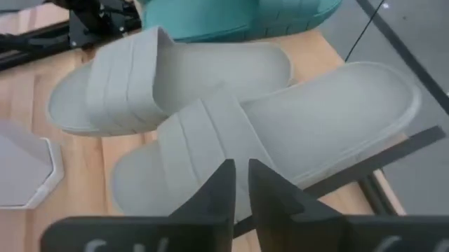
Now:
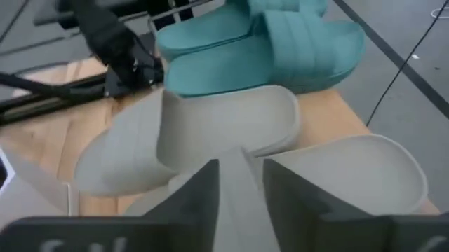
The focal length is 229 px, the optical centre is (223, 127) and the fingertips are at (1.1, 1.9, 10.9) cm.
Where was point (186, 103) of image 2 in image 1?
[178, 48]
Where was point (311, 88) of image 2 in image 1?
[294, 29]
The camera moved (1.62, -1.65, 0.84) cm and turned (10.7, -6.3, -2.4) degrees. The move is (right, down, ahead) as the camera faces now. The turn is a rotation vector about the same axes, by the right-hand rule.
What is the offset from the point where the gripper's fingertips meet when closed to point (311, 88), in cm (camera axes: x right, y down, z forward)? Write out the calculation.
In image 1: (294, 29)
Lens distortion: small, but the parallax is too slight for a reliable depth
Estimated depth ≈ 27.7 cm
Right of the camera = (x - centre x) · depth / focal length = (311 - 223) · 27.7 / 229 = 10.6 cm
Down from the camera = (y - centre y) · depth / focal length = (88 - 127) · 27.7 / 229 = -4.7 cm
From the fingertips = (right, down, depth) - fingertips = (10.6, -4.7, 27.7) - (1.1, 1.9, 10.9) = (9.5, -6.6, 16.8) cm
Between the fingers? no
